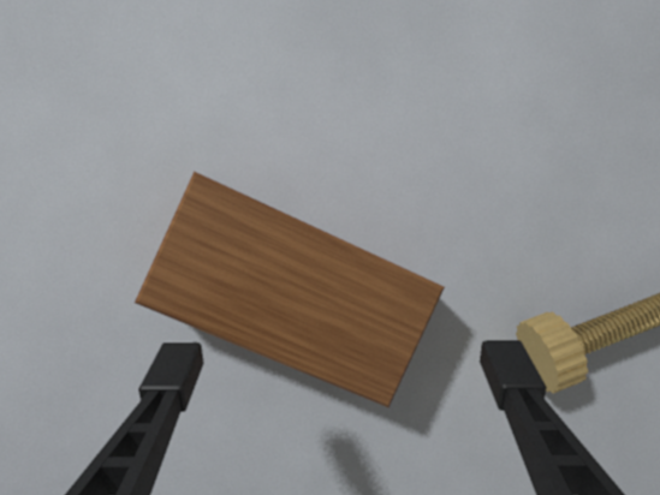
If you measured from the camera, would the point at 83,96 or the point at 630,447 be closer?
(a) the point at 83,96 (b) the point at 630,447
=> (a) the point at 83,96
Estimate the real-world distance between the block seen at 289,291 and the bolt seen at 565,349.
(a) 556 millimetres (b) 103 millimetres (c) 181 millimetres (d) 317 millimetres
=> (b) 103 millimetres
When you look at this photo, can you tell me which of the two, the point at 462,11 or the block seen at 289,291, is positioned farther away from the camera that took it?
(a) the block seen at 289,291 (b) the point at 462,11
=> (b) the point at 462,11
